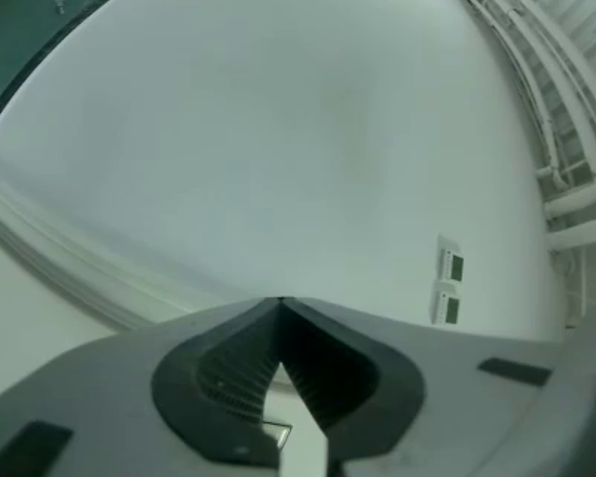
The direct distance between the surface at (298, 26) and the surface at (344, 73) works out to 282 mm.
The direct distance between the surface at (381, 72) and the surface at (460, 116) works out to 401 mm.
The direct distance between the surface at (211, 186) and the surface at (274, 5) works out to 824 mm.
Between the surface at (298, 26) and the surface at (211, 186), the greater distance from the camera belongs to the surface at (298, 26).
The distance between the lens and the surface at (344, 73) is 607 mm.
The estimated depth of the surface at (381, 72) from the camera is 658 mm.
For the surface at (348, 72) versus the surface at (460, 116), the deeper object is the surface at (460, 116).
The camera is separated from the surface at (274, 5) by 586 mm.
